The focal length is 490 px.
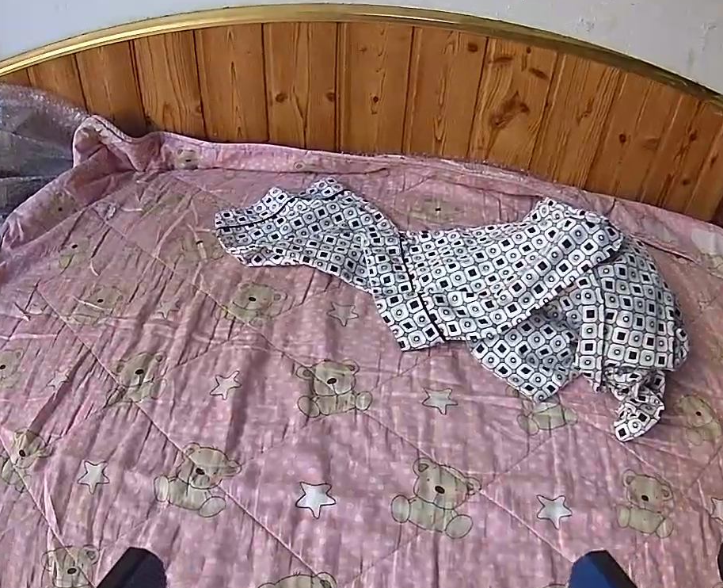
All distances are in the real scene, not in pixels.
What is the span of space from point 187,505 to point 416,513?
163mm

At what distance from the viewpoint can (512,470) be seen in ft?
1.106

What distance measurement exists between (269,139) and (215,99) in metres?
0.096

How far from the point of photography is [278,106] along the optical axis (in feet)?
2.020

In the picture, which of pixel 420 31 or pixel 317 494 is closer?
pixel 317 494

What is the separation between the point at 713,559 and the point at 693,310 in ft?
1.039

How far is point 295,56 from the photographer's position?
570 mm

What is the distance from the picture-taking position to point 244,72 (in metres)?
0.582

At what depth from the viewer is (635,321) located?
13.73 inches

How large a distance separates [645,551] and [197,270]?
489 millimetres

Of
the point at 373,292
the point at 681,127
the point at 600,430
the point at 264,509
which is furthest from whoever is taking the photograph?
the point at 681,127

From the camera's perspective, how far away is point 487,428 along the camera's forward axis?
362 millimetres

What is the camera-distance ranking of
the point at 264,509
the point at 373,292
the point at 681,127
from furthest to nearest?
the point at 681,127
the point at 373,292
the point at 264,509

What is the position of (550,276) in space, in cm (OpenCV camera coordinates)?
(15.4, -2.0, 38.0)

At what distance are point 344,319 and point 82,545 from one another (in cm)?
29.2

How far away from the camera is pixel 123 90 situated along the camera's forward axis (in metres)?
0.589

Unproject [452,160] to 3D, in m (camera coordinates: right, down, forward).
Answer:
(0.124, -0.190, 0.657)

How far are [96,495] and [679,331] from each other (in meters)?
0.498

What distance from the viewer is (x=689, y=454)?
349mm

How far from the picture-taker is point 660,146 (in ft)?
1.939

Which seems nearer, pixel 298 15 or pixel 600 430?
pixel 600 430

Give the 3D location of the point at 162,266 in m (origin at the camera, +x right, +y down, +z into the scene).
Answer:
(-0.211, -0.037, 0.495)

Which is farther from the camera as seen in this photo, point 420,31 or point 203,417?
point 420,31
